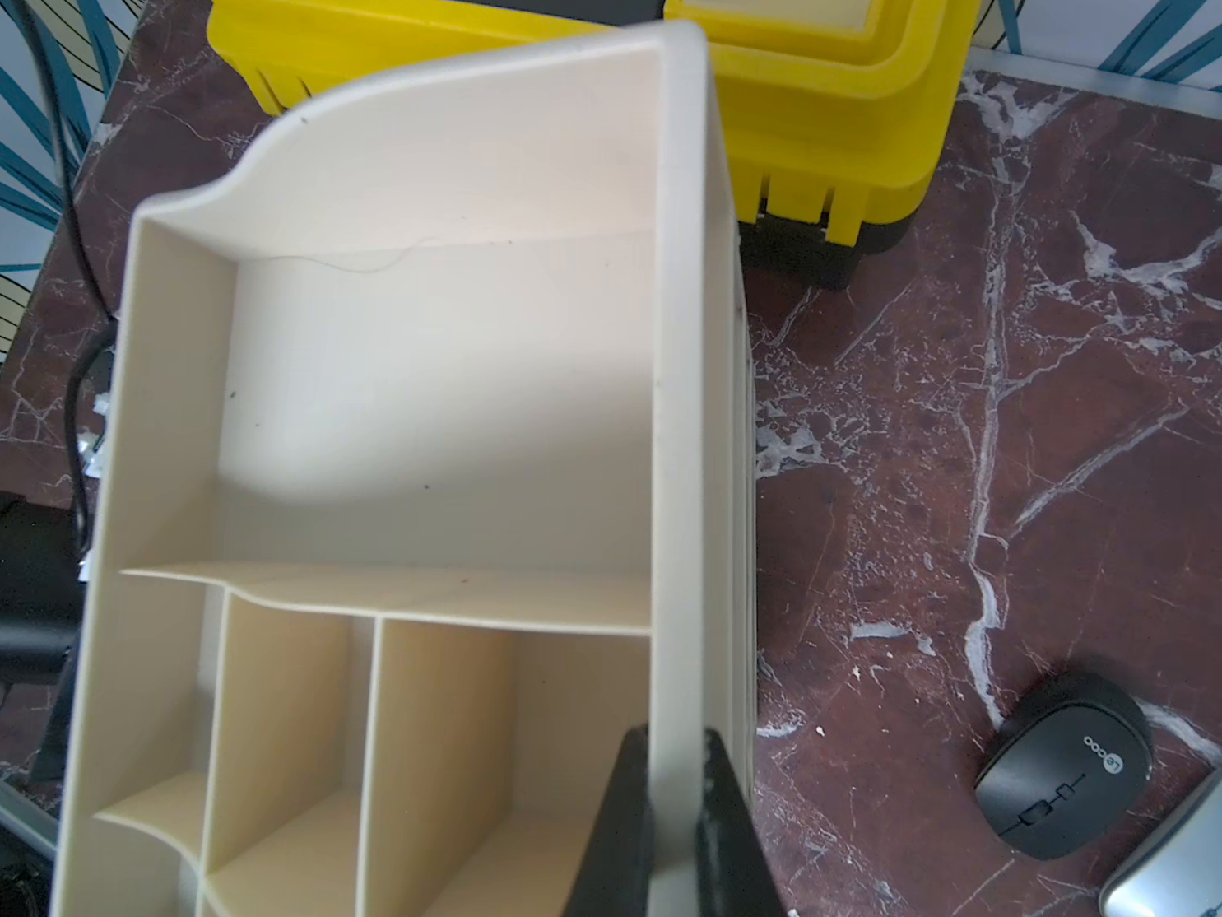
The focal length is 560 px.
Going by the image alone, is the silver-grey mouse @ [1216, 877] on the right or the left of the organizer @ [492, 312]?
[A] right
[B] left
[A]
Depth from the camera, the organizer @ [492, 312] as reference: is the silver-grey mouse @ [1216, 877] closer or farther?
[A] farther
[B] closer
[A]
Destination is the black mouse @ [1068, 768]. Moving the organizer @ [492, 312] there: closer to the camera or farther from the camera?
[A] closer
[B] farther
[B]
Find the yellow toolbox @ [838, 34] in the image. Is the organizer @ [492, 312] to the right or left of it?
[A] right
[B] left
[B]
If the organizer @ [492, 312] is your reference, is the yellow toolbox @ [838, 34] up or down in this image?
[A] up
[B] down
[A]
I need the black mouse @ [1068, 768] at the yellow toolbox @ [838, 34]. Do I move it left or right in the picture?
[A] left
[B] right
[A]
